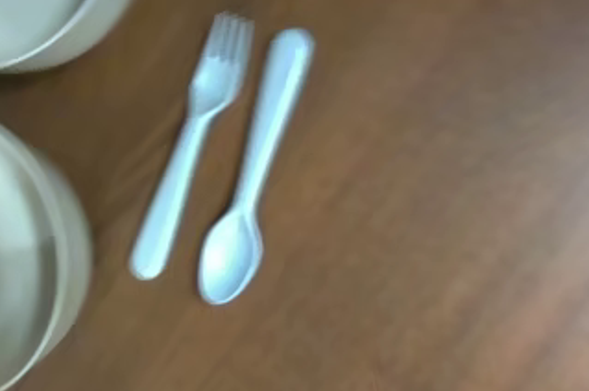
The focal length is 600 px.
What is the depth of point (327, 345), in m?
0.352
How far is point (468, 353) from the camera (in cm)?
33.4
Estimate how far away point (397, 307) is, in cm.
34.1
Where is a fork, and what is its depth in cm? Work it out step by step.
Pixel: (215, 85)
Opposite edges: (144, 278), (240, 18)
Size in the image = √((240 - 144)² + (278 - 18)²) = 277 px
Real size ≈ 16.4 cm
Depth = focal length × real size / size in the image = 600 × 16.4 / 277 = 35.5 cm
